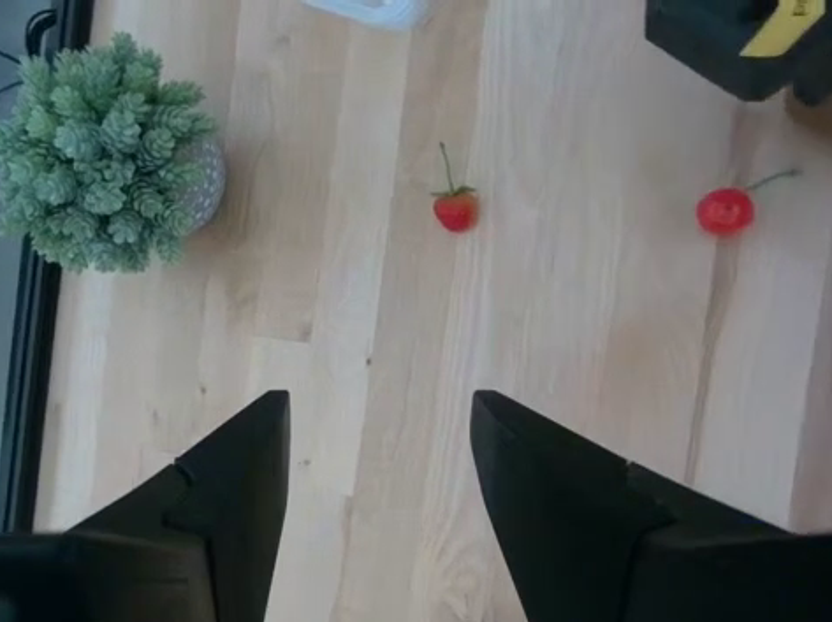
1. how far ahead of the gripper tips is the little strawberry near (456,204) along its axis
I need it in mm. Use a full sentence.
Counting only the direction the gripper points, the little strawberry near (456,204) is ahead of the jaw tips by 257 mm.
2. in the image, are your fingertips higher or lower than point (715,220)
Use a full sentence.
In the image, the fingertips appear lower than point (715,220).
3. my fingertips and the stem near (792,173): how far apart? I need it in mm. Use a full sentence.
From the end effector fingertips to the stem near (792,173) it is 304 mm.
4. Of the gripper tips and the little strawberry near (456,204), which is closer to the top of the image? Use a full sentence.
The little strawberry near (456,204) is closer to the top edge than the gripper tips.
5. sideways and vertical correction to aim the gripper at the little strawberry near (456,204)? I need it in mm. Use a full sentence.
Before approaching the little strawberry near (456,204), the arm must first move 65 mm to the right and 4 mm up.
